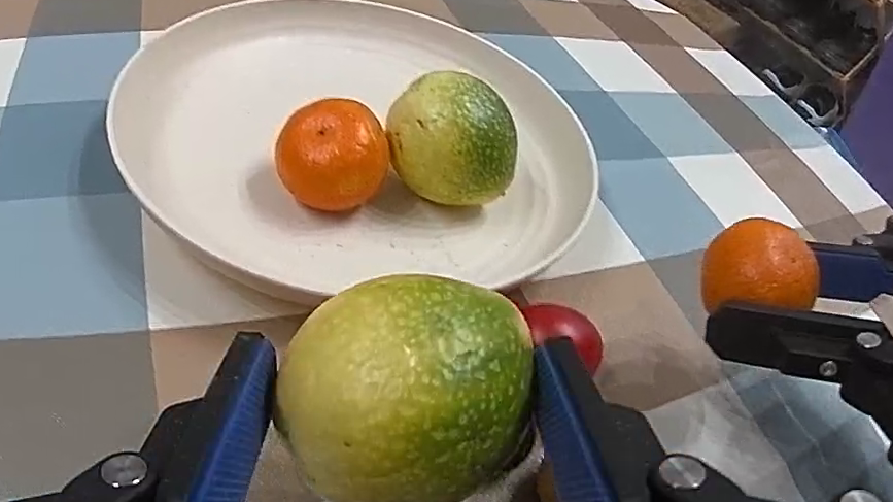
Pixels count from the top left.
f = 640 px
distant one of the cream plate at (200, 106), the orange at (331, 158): The cream plate
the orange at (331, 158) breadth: 41 mm
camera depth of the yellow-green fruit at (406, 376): 101 mm
